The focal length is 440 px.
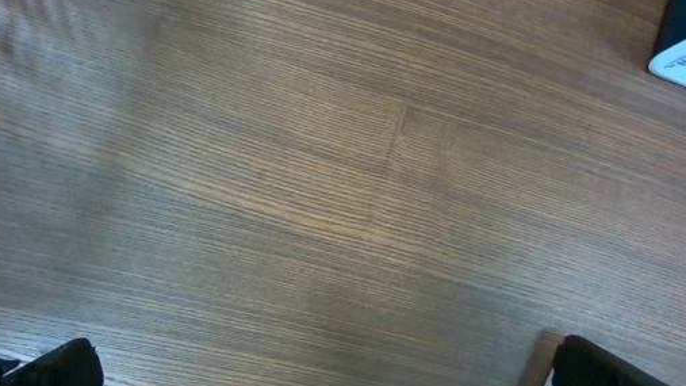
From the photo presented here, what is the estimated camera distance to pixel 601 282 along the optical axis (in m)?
0.321

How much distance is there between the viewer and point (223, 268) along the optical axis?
0.910ft

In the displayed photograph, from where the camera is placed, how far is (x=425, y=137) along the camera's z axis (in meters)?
0.301

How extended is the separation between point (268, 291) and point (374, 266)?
0.235ft

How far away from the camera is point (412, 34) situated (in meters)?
0.300

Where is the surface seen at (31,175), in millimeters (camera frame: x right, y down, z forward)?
(-189, -11, 260)

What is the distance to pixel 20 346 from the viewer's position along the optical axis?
257 mm

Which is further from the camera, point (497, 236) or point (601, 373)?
point (497, 236)

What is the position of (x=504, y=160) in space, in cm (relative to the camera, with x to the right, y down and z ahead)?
(11.2, -2.2, 31.0)

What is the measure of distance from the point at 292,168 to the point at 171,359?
144mm

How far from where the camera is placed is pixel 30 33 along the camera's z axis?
261 mm

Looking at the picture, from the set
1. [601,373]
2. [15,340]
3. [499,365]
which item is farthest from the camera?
[499,365]

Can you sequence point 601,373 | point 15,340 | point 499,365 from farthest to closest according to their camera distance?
point 499,365
point 15,340
point 601,373

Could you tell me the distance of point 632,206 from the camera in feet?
1.070

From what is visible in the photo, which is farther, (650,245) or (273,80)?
(650,245)

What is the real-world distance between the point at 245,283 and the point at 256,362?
0.052 meters

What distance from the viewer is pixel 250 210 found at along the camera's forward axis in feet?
0.921

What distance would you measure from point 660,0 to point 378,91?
226mm

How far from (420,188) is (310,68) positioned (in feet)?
0.354

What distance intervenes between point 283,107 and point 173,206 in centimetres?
9.4

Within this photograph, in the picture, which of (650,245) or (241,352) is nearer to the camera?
(241,352)

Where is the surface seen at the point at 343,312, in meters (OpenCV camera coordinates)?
(0.000, 0.079, 0.290)

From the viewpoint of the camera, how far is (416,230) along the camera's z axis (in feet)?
0.980
